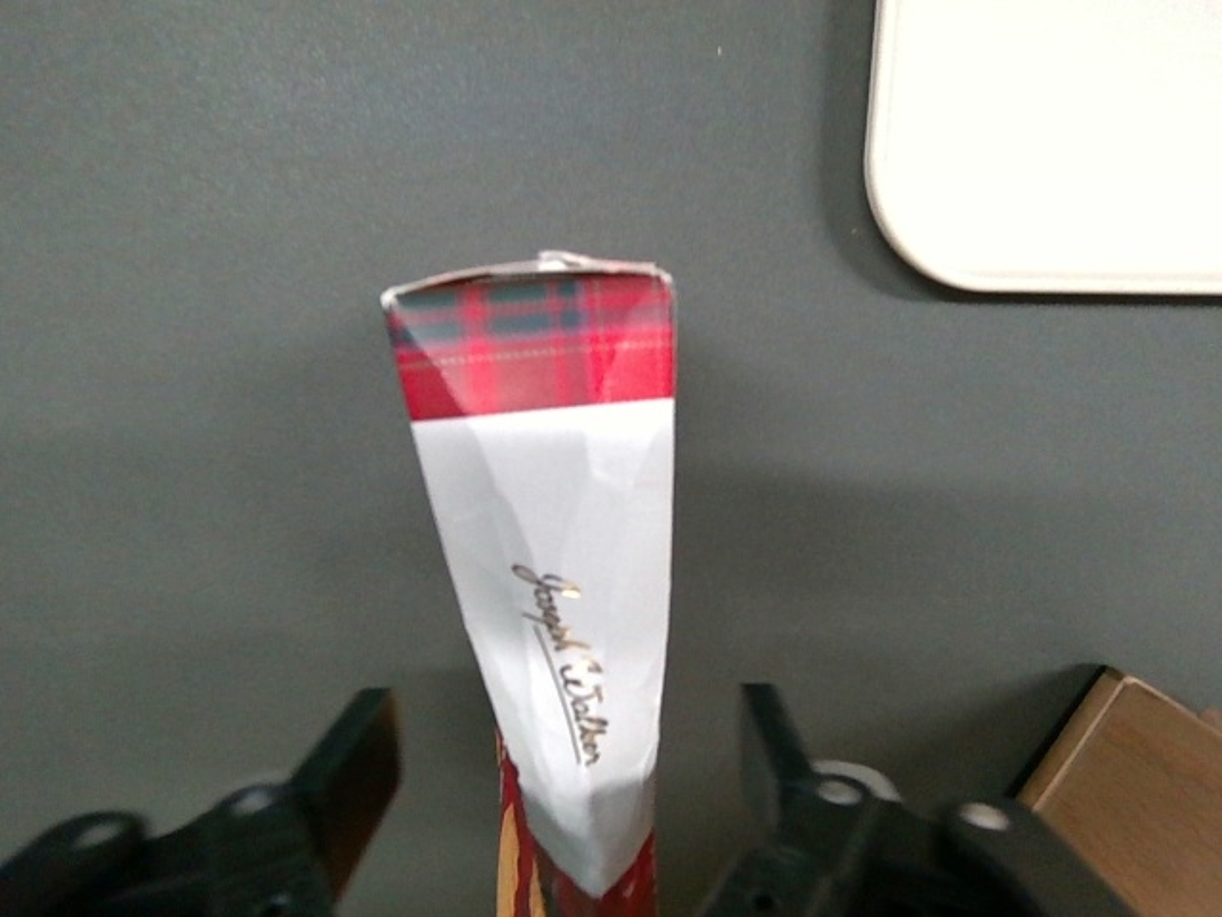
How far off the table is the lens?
8.0 in

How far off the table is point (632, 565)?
4.2 in

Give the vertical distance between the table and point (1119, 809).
1.3 in

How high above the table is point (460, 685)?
0.0 in

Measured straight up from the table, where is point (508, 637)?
4.2 in

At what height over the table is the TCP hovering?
2.2 in

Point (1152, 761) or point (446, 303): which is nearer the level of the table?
point (1152, 761)

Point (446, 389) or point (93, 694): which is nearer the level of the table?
point (93, 694)

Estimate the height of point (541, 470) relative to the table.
4.2 in

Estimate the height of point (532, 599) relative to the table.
4.2 in

